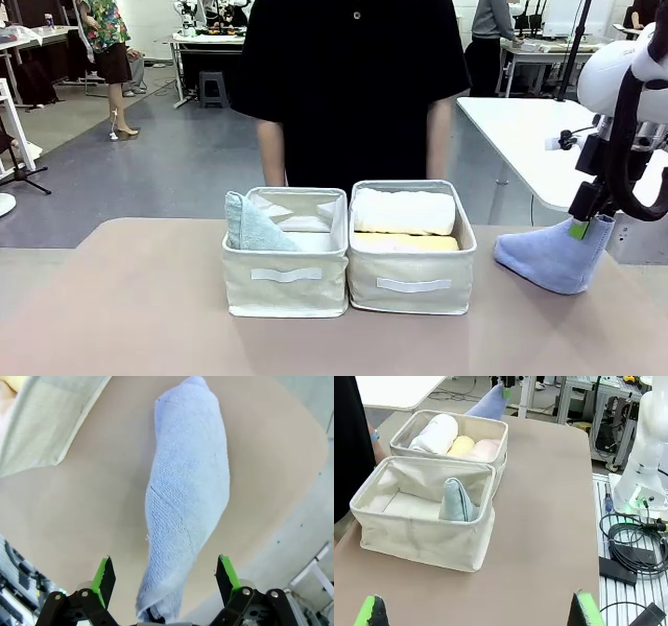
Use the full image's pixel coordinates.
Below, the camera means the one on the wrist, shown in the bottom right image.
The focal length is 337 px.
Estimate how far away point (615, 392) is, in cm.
211.9
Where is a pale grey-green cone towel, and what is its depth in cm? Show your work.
Location: (456, 499)
Edges: (458, 520), (461, 482)
Apparent span = sqrt((461 - 458)^2 + (520 - 482)^2) = 38 px
True span ≈ 7.4 cm
Distance = focal length * true span / apparent span = 337 * 7.4 / 38 = 65.6 cm
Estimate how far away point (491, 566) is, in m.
0.715
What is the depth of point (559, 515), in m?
0.852
